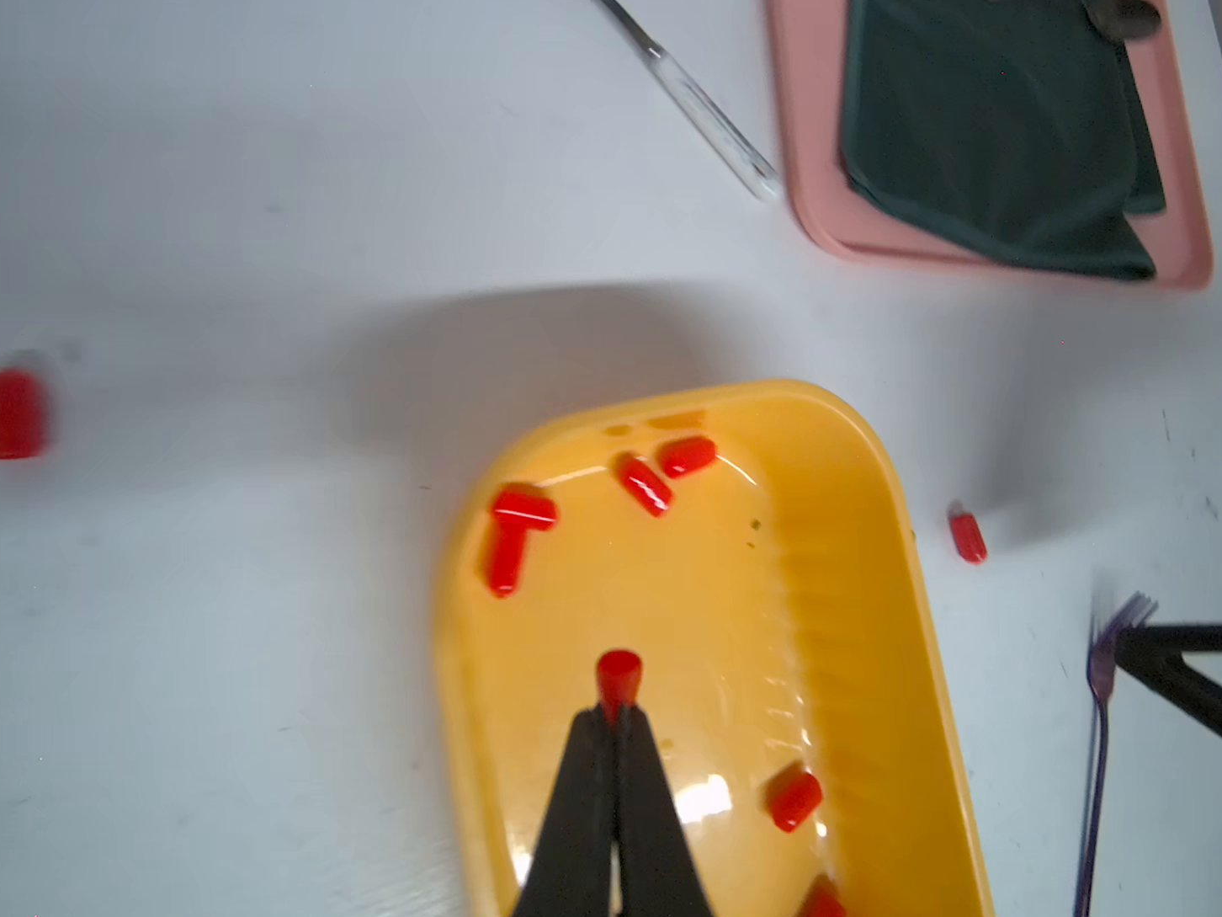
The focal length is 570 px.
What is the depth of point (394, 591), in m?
0.194
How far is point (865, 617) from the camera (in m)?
0.217
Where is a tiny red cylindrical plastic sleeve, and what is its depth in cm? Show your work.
Location: (645, 487)
Edge pixels: (618, 459), (667, 508)
Size in pixels = sqrt((667 - 618)^2 + (508 - 459)^2) = 69 px
True size: about 2.7 cm
Depth = focal length * true size / size in pixels = 570 * 2.7 / 69 = 22.3 cm
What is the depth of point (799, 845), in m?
0.238
